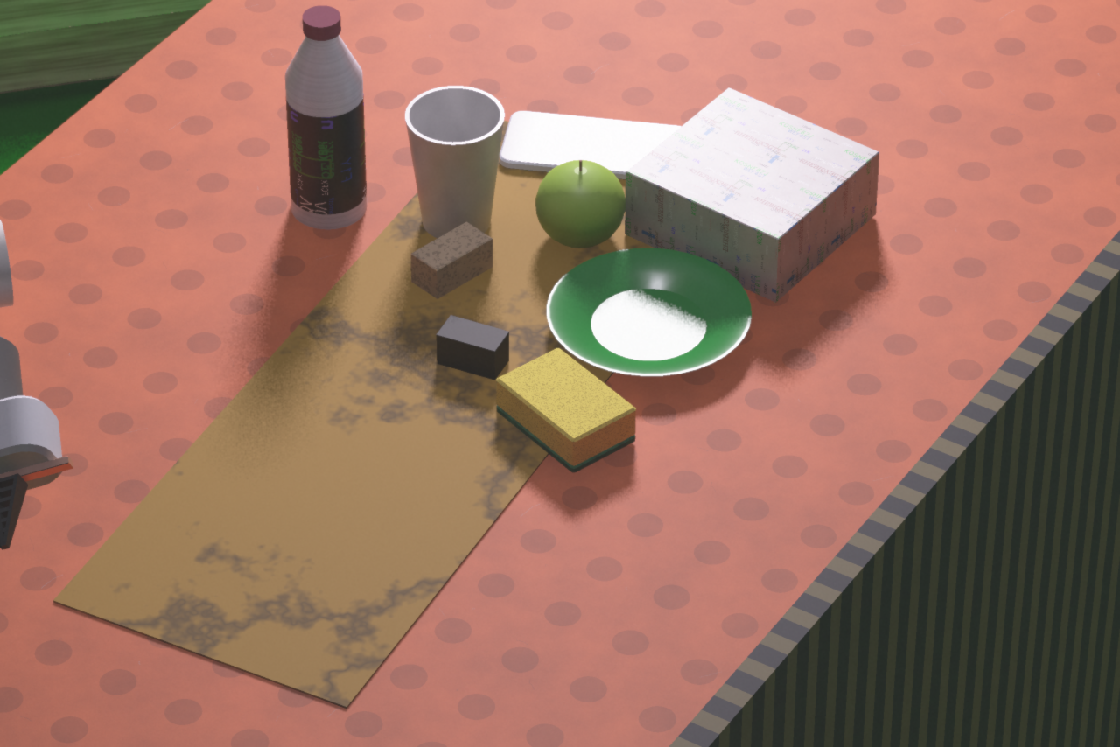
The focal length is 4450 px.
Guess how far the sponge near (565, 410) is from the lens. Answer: 11.0 feet
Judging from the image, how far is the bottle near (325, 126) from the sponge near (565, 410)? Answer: 1.1 feet
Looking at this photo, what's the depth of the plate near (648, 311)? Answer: 11.4 feet
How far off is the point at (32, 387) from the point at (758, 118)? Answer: 2.0 feet
